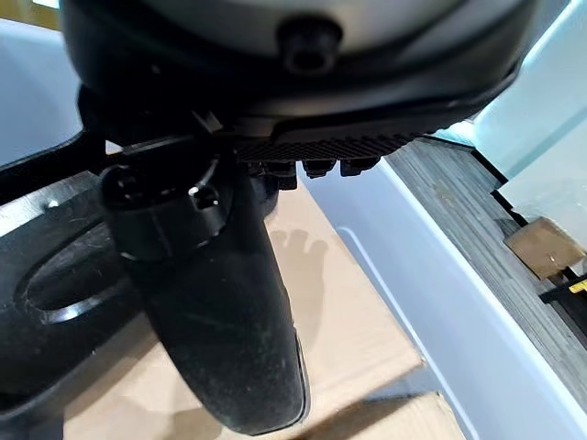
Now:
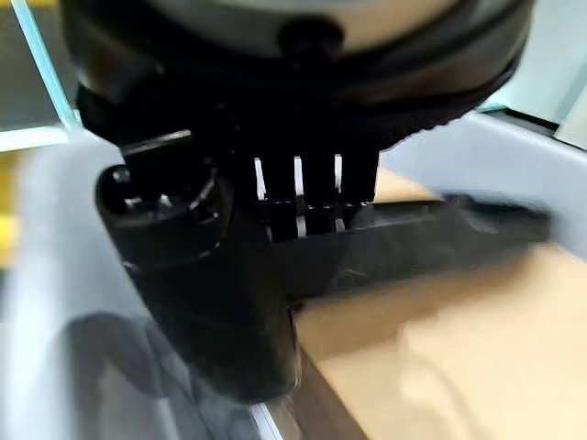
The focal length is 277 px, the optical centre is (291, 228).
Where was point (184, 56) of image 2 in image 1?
on the gripper
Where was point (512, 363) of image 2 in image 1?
hidden
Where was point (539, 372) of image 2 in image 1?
hidden
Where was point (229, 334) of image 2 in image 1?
on the gripper
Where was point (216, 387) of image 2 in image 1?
on the gripper
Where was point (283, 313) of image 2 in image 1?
on the gripper
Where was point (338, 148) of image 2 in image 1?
on the gripper
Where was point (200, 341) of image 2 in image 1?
on the gripper
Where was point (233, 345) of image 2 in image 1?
on the gripper
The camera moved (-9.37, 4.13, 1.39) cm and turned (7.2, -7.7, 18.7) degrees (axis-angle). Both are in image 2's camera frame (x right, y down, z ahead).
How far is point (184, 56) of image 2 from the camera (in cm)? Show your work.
Match in image 1: it moves with the camera, so can't triangulate
Estimated depth ≈ 4.4 cm
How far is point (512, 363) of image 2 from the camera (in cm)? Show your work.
Match in image 1: hidden, so can't triangulate
Estimated depth ≈ 14.6 cm
